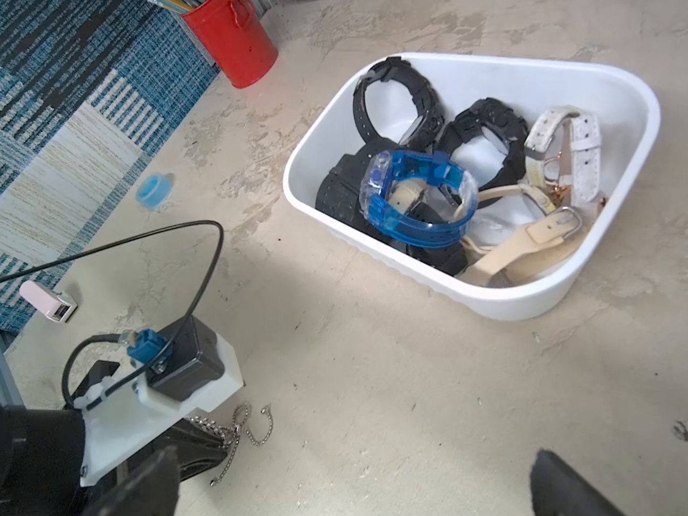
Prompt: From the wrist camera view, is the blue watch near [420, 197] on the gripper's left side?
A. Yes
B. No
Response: B

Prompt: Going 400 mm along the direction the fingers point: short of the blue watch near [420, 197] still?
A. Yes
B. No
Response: B

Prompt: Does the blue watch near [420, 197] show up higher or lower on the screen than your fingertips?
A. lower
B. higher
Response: B

